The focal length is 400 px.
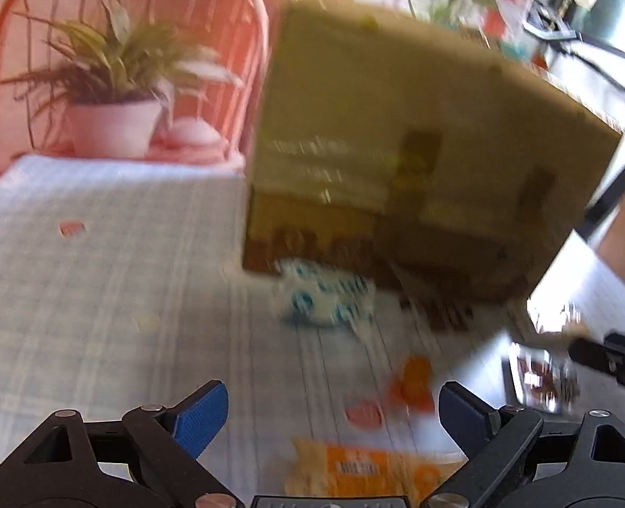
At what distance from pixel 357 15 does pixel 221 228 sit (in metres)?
0.23

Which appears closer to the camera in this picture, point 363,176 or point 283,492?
point 283,492

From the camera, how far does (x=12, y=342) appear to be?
0.692ft

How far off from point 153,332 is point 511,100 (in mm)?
296

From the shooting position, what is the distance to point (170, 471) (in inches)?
2.55

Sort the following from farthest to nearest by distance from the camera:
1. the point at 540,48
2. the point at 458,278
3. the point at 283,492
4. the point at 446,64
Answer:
1. the point at 540,48
2. the point at 458,278
3. the point at 446,64
4. the point at 283,492

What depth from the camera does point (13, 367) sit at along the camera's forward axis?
19.6 centimetres

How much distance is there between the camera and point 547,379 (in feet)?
0.92

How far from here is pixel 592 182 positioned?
27.6cm

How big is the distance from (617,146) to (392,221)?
0.709 feet

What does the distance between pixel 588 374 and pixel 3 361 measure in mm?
498

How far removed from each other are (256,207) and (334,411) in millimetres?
151

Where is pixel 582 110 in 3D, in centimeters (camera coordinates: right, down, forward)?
(20.3, -11.7, 23.5)

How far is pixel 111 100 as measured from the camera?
1.507 ft

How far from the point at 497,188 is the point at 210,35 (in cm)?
42.2

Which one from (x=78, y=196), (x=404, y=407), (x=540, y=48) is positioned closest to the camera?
(x=404, y=407)

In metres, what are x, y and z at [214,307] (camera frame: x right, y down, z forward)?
(-0.074, 0.039, 0.285)

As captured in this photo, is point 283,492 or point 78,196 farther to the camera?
point 78,196

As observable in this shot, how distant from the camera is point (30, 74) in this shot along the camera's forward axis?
14.98 inches

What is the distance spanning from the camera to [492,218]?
29.1 cm

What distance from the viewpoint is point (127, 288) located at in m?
0.28

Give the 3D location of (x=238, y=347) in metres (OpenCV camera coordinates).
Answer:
(-0.051, 0.063, 0.259)

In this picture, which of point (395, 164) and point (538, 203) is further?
point (538, 203)
